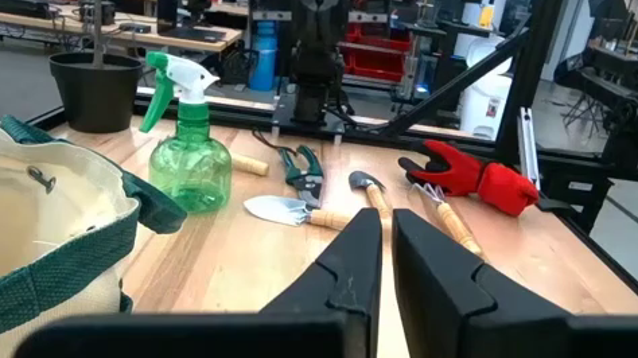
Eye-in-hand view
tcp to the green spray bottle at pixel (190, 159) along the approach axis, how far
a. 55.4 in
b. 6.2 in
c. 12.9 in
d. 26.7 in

c

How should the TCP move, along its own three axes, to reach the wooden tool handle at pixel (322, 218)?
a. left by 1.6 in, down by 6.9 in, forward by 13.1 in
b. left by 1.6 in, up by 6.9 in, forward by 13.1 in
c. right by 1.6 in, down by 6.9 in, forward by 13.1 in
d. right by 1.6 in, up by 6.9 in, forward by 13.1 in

a

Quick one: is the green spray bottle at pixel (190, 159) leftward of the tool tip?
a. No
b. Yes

b

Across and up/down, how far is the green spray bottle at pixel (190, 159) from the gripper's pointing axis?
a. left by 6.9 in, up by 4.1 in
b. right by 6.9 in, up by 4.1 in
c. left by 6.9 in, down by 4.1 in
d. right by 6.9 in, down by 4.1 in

c

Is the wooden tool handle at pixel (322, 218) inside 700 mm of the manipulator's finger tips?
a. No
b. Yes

b

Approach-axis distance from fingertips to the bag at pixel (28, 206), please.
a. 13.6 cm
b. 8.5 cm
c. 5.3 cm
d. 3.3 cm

a

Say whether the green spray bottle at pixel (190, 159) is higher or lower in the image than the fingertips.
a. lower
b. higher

b

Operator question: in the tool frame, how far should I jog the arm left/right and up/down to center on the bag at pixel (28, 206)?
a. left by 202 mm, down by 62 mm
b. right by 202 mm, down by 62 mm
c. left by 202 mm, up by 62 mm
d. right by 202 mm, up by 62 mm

a

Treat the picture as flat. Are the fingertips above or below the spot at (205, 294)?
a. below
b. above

b

